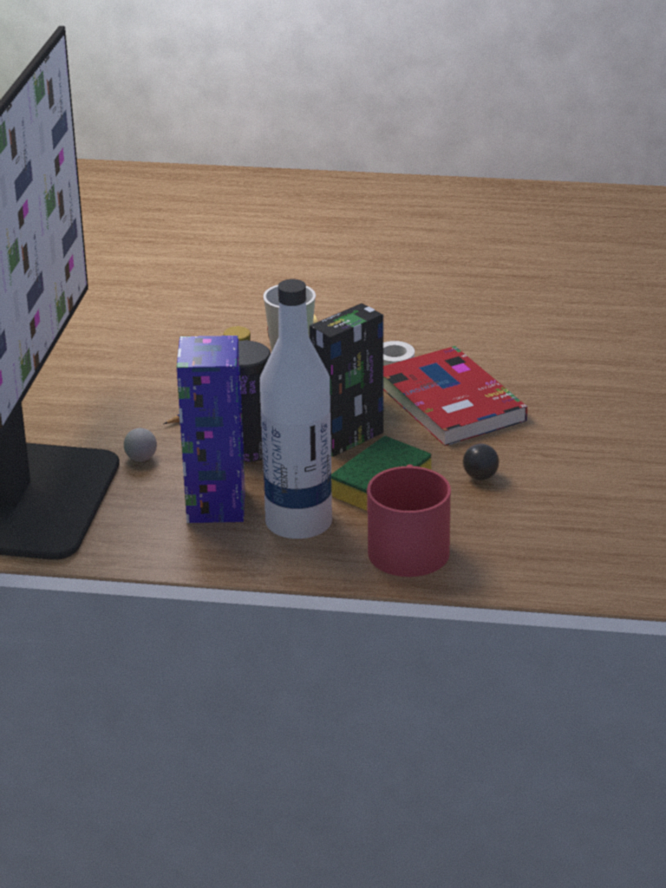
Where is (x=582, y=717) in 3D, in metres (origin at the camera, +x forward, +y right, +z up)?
(1.973, 0.237, -0.260)

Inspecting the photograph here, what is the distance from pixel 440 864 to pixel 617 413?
0.69 m

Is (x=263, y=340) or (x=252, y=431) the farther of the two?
(x=263, y=340)

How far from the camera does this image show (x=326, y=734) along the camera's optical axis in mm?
2030

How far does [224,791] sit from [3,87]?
4.750ft

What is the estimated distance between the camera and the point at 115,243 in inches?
116.49

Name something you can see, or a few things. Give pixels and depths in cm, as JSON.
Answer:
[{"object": "bottle", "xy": [296, 425], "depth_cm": 225.0}, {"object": "box", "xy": [211, 428], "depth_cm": 229.2}]

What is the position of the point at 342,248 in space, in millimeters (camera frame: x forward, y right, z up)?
(2934, 13, 277)

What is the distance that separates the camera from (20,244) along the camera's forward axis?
227.9cm

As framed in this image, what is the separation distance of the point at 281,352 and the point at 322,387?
0.06 metres

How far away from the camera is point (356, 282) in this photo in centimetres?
284.7

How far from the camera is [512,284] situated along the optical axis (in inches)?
111.56

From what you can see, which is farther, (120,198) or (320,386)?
(120,198)

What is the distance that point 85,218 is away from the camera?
3.03 m

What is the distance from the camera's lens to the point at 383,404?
2494mm

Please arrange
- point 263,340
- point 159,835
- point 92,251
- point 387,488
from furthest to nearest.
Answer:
point 92,251 → point 263,340 → point 387,488 → point 159,835

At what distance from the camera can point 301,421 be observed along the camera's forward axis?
224.8 centimetres

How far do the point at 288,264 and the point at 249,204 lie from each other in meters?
0.20
